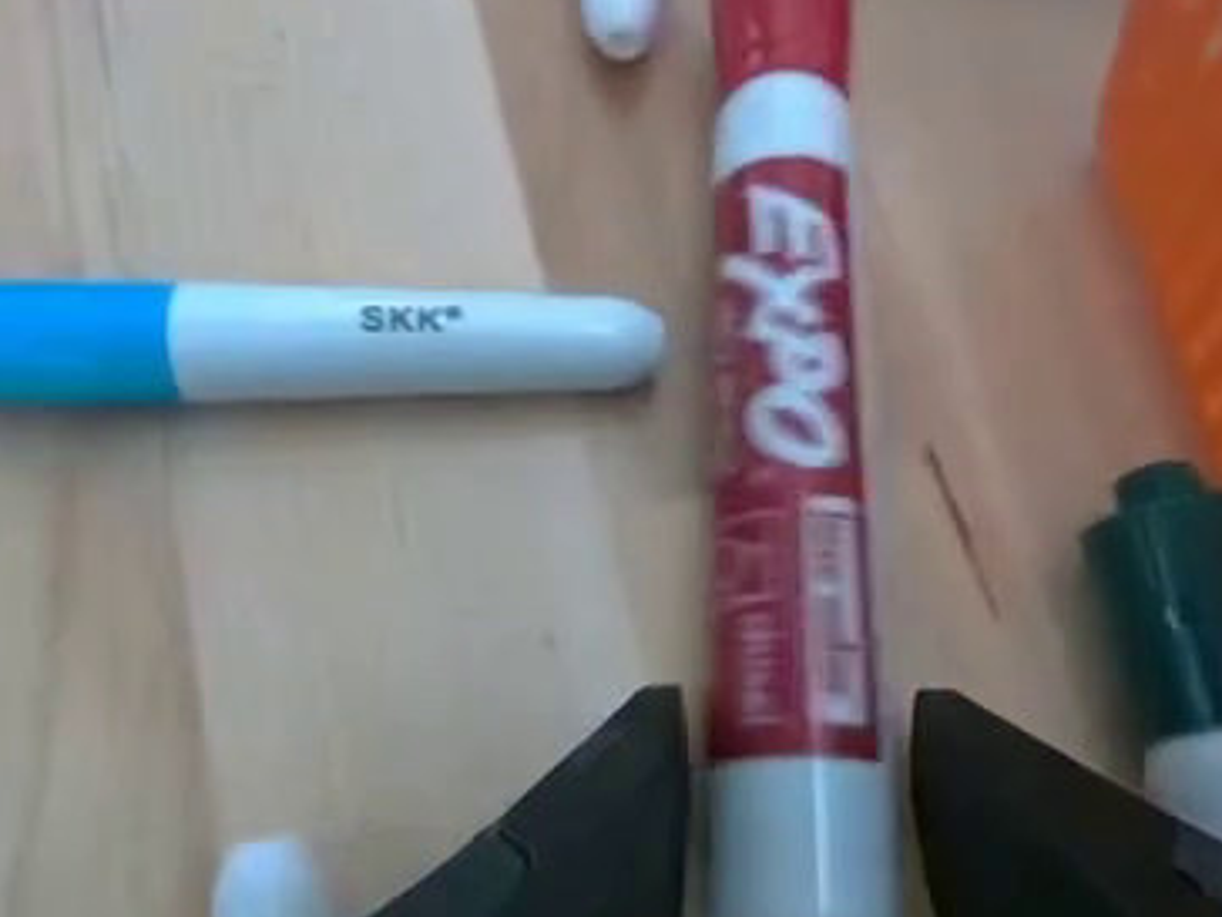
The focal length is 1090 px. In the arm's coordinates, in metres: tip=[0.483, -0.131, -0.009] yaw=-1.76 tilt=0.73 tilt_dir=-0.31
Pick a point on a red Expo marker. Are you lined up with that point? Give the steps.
Red Expo marker: at (790, 434)
Where the gripper would land if lowered straight down: (796, 722)
Offset right in the image ~ -0.003 m
Offset up in the image ~ 0.024 m
Image right, in the arm's axes = (cos(yaw), sin(yaw)) = (cos(-1.76), sin(-1.76)) = (-0.188, -0.982)
Image up, in the arm's axes = (-sin(yaw), cos(yaw)) = (0.982, -0.188)
Move = offset right * image right + offset up * image up = -0.003 * (-0.188, -0.982) + 0.024 * (0.982, -0.188) = (0.024, -0.002) m
Target = tip + move = (0.483, -0.131) + (0.024, -0.002) = (0.507, -0.133) m
Distance to move = sqrt(0.024**2 + (-0.002)**2) = 0.024 m
Lined up (within 0.02 m)? 0.024 >= 0.02, so no
